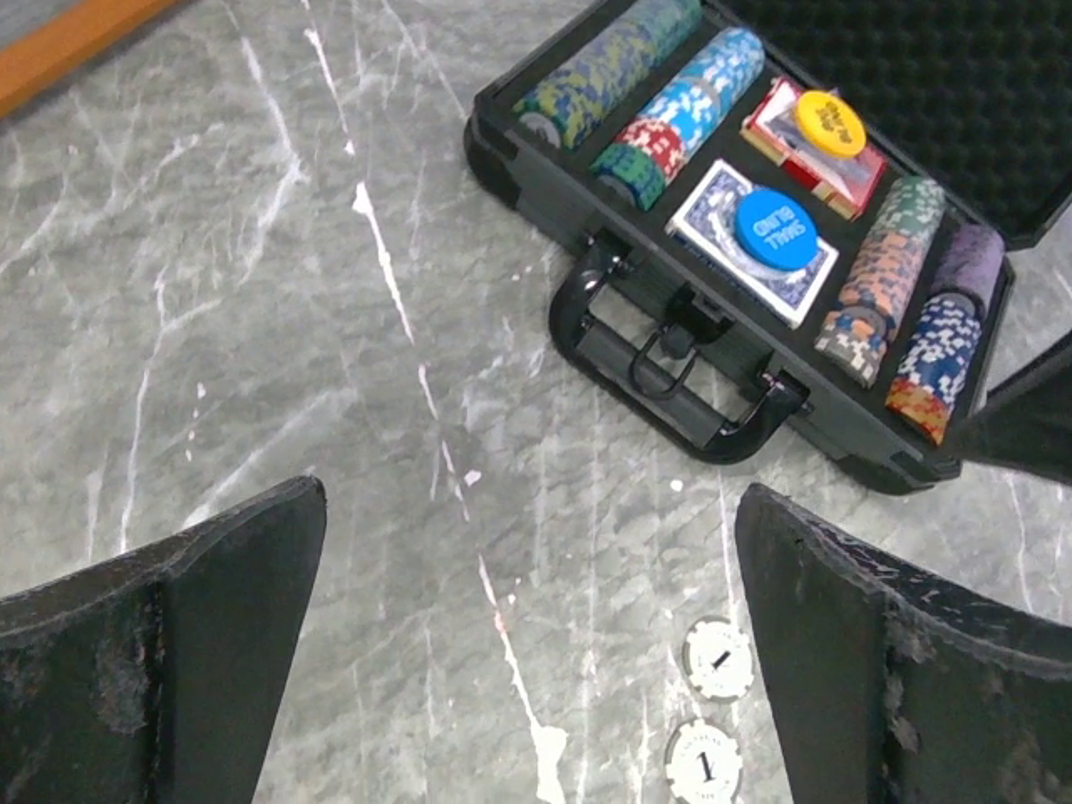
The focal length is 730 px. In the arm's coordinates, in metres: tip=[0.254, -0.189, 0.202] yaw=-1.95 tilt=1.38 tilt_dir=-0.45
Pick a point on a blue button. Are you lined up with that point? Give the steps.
Blue button: pixel (778, 226)
Spot straight below the gripper: (378, 636)
Error right in the picture ≈ 0.173 m
Error up in the picture ≈ 0.212 m
Picture right, in the arm's axes = (cos(yaw), sin(yaw)) = (cos(-1.95), sin(-1.95)) = (-0.370, -0.929)
Picture up, in the arm's axes = (-sin(yaw), cos(yaw)) = (0.929, -0.370)
Move = error right × picture right + error up × picture up = 0.173 × (-0.370, -0.929) + 0.212 × (0.929, -0.370) = (0.133, -0.239) m
New position = tip + move = (0.254, -0.189) + (0.133, -0.239) = (0.387, -0.428) m
Length of the move = √(0.133² + (-0.239)²) = 0.274 m
Lined up (within 0.02 m)? 0.274 ≥ 0.02, so no
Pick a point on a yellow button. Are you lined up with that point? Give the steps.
Yellow button: pixel (829, 121)
Spot straight below the gripper: (378, 636)
Error right in the picture ≈ 0.221 m
Error up in the picture ≈ 0.307 m
Picture right, in the arm's axes = (cos(yaw), sin(yaw)) = (cos(-1.95), sin(-1.95)) = (-0.370, -0.929)
Picture up, in the arm's axes = (-sin(yaw), cos(yaw)) = (0.929, -0.370)
Move = error right × picture right + error up × picture up = 0.221 × (-0.370, -0.929) + 0.307 × (0.929, -0.370) = (0.203, -0.319) m
New position = tip + move = (0.254, -0.189) + (0.203, -0.319) = (0.457, -0.508) m
Length of the move = √(0.203² + (-0.319)²) = 0.378 m
Lined up (within 0.02 m)? 0.378 ≥ 0.02, so no
